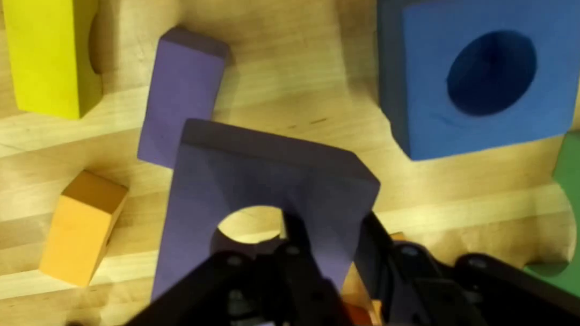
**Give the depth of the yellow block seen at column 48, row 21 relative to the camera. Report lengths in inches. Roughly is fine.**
The yellow block seen at column 48, row 21 sits about 8 inches away.

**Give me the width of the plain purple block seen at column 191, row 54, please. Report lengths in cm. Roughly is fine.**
Roughly 4 centimeters.

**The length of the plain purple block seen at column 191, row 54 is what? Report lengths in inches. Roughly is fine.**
I'd put the plain purple block seen at column 191, row 54 at 3 inches.

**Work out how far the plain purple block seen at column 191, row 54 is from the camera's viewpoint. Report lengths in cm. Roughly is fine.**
Close to 21 centimeters.

